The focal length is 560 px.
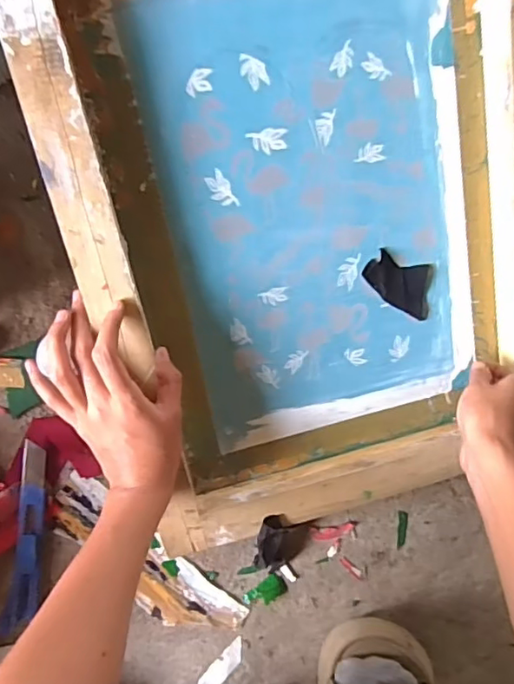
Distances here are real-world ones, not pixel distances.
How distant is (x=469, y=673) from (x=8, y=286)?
22.25 inches

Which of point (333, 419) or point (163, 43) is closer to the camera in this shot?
point (163, 43)

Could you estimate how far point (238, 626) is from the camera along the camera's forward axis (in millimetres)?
493

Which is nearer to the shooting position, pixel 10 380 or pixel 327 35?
pixel 327 35

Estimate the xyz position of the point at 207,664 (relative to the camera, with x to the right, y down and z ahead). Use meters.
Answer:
(-0.045, 0.298, 0.490)

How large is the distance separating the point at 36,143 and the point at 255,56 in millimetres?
167

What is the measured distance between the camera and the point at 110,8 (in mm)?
403

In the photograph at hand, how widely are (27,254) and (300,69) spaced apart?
0.274 m

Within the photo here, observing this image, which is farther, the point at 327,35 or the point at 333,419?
the point at 333,419

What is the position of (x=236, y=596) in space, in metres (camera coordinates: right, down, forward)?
(-0.019, 0.237, 0.496)

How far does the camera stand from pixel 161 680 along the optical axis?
1.587 feet

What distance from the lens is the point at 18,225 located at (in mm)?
506

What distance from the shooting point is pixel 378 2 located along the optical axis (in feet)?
1.415

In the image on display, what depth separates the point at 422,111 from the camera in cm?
45.4

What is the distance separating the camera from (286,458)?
1.648 ft

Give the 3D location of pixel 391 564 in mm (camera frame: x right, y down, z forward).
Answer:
(128, 216, 518)

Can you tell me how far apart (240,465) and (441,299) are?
9.05 inches

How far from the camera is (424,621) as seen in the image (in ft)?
1.720

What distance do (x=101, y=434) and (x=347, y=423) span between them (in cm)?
22.2

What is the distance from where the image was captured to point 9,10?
36.1cm

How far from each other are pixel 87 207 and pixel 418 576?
0.434 meters
